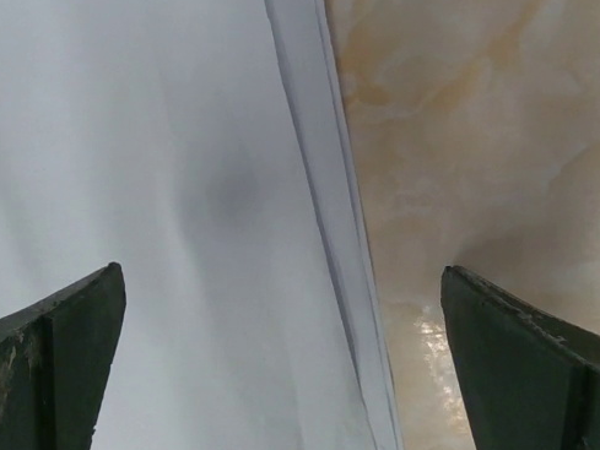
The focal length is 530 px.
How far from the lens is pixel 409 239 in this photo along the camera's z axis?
15.3cm

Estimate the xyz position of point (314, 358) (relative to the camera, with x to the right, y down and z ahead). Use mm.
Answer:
(5, 43, 174)

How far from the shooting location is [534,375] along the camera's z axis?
0.311ft

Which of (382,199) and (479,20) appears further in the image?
(382,199)

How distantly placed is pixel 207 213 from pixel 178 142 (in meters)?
0.03

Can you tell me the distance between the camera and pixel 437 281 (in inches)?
6.02

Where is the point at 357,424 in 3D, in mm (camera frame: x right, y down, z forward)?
(19, 65, 176)

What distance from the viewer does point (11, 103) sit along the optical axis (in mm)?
192

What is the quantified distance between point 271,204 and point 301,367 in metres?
0.06

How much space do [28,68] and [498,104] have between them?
0.16 meters

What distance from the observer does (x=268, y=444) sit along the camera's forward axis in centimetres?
19.1

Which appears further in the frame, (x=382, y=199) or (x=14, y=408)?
(x=382, y=199)

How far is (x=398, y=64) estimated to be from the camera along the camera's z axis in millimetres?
140

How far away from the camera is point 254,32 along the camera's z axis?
0.15m

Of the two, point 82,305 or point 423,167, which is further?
point 423,167

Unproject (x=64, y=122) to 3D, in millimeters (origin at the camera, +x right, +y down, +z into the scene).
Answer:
(-83, -37, 185)

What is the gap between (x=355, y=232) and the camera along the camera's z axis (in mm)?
157

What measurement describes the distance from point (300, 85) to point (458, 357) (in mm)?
85

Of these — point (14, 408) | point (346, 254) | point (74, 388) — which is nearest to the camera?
point (14, 408)

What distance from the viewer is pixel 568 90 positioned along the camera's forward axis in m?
0.13

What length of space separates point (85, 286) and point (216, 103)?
6.9cm

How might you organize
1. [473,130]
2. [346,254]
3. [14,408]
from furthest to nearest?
[346,254] > [473,130] > [14,408]

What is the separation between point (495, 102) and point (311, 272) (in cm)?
7.3
